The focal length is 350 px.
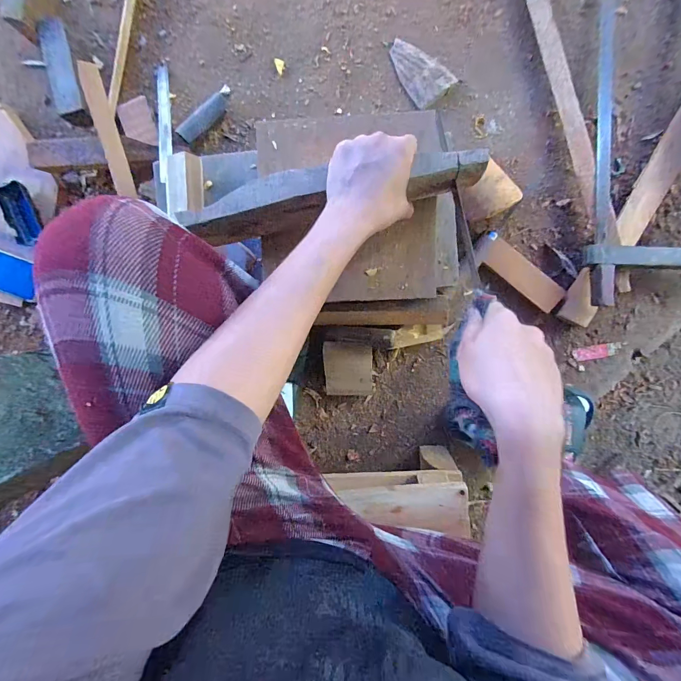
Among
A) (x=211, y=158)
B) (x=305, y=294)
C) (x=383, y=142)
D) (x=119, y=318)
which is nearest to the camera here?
(x=119, y=318)

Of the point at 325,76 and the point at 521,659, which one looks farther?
the point at 325,76

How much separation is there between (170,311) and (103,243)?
0.06 meters

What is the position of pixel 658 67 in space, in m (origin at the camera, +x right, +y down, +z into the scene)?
(0.575, -0.493, 0.638)

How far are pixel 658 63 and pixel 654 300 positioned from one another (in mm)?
425

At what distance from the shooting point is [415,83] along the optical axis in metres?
0.64

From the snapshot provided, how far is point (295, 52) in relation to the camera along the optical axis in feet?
2.12

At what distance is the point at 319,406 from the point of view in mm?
696

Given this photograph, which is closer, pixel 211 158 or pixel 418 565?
pixel 418 565

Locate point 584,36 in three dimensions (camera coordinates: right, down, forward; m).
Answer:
(0.431, -0.536, 0.624)

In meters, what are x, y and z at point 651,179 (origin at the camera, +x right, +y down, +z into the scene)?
(0.546, -0.283, 0.620)

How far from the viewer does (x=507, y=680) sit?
10.04 inches

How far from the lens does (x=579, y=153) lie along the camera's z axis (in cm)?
62.5

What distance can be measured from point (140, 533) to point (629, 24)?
1.01 metres

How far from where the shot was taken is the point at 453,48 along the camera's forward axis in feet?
2.11

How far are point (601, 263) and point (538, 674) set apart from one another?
58.5 centimetres

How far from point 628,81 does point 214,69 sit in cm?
76.5

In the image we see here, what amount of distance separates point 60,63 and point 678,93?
110.4cm

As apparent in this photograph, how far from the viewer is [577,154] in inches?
24.74

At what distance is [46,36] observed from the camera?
2.062 ft

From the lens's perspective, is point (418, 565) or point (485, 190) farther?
point (485, 190)

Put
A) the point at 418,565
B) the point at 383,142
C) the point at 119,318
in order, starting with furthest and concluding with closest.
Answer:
1. the point at 418,565
2. the point at 383,142
3. the point at 119,318

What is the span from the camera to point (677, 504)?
2.540ft
